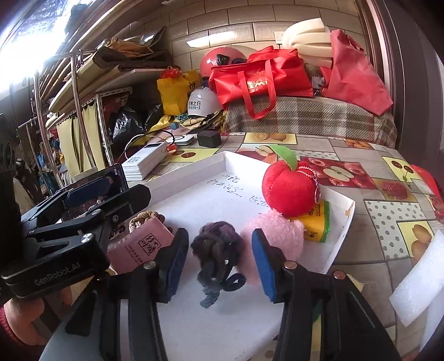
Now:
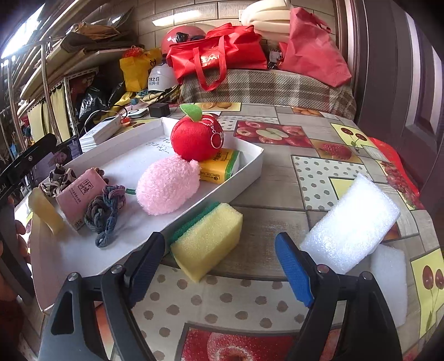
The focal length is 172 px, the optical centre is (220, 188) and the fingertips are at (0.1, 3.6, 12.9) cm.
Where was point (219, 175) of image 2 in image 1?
[317, 233]
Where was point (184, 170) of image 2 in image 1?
[295, 235]
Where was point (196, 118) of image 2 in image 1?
[293, 165]
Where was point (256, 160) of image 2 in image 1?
[351, 215]
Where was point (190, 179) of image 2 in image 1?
[300, 245]
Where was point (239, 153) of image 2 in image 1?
[328, 204]
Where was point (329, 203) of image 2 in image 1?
[400, 250]
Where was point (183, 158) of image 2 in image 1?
[285, 216]
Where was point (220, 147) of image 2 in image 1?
[317, 201]
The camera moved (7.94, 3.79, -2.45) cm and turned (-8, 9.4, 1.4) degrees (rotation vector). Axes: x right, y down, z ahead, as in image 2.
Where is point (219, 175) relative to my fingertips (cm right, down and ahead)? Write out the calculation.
Same point in image 1: (317, 233)
Lens distortion: too large to triangulate
Depth ≈ 20.5 cm
Right of the camera = (x - centre x) × depth / focal length = (219 - 220) × 20.5 / 172 = -0.1 cm
Down from the camera = (y - centre y) × depth / focal length = (175 - 188) × 20.5 / 172 = -1.5 cm
Offset = (right, down, depth) - fingertips = (-0.1, -1.5, 20.5) - (0.1, 3.6, 12.9) = (-0.2, -5.1, 7.6) cm
Between the fingers? no
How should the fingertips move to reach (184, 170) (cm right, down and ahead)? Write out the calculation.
Same point in image 1: (295, 235)
Lens distortion: too large to triangulate
Depth ≈ 17.8 cm
Right of the camera = (x - centre x) × depth / focal length = (184 - 220) × 17.8 / 172 = -3.7 cm
Down from the camera = (y - centre y) × depth / focal length = (170 - 188) × 17.8 / 172 = -1.9 cm
Offset = (right, down, depth) - fingertips = (-3.7, -1.9, 17.8) - (0.1, 3.6, 12.9) = (-3.8, -5.5, 4.9) cm
Between the fingers? no
